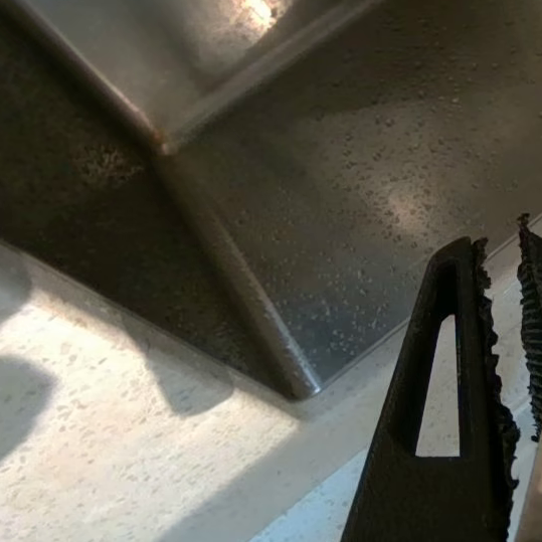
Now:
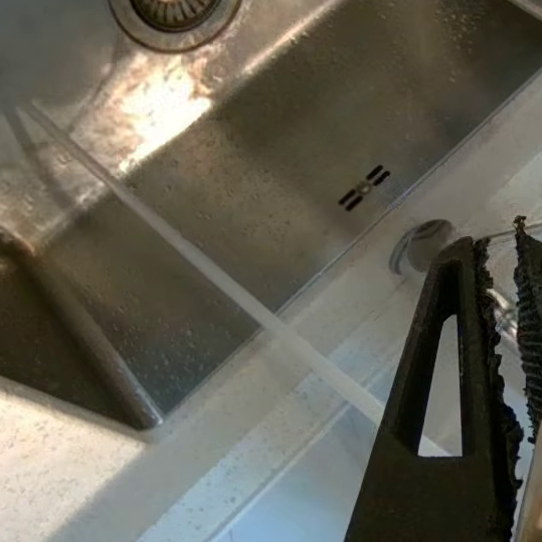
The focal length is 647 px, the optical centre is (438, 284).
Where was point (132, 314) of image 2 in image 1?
[284, 241]
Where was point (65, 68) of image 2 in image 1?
out of view
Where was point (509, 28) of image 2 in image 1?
out of view
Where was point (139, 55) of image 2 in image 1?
out of view
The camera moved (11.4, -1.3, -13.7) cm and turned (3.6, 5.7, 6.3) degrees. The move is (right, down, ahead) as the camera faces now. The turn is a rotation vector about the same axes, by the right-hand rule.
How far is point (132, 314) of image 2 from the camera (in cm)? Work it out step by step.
Match in image 1: (284, 241)
Lens distortion: small
Without the rotation = (284, 241) rotated by (-3.6, -5.7, -6.3) degrees = (213, 302)
Parallax in x = 213 - 132 = 81 px
Pixels from centre = 213 - 438 = -225 px
Depth = (focal length * move right - pixels from centre * move ahead) / parallax = (647 * 11.4 - (-225) * (-13.7)) / 81 = (7375.8 - 3082.5) / 81 = 4293.3 / 81 = 53.0 cm
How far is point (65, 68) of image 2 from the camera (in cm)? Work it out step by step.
Match in image 1: out of view, so can't triangulate
Depth by eye ≈ 47.5 cm
